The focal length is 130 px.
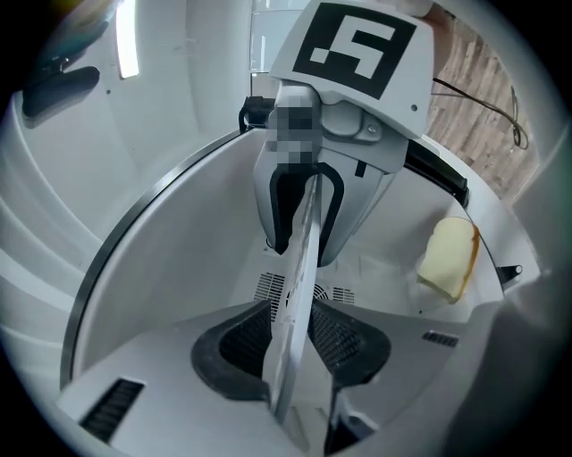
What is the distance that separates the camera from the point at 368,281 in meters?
0.270

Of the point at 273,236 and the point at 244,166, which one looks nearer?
the point at 273,236

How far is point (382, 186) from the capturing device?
20.7 cm

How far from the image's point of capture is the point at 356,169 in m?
0.102

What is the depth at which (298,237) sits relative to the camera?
31.5cm

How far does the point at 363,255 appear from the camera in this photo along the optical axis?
30.8cm

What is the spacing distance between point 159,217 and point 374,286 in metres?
0.375

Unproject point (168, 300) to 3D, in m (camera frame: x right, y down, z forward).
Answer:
(-0.107, 0.064, 0.092)

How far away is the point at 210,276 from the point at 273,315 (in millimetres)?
136

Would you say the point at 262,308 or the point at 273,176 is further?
the point at 273,176

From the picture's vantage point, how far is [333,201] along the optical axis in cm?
11.3

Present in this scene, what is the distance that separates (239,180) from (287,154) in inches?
3.85

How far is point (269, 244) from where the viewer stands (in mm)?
305

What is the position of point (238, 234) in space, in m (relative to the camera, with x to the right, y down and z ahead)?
(-0.079, 0.007, 0.219)

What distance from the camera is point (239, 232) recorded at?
0.223 m

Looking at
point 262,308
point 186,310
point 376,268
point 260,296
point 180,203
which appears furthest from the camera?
point 376,268

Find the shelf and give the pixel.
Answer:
[292,303]

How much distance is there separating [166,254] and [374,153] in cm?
18.9
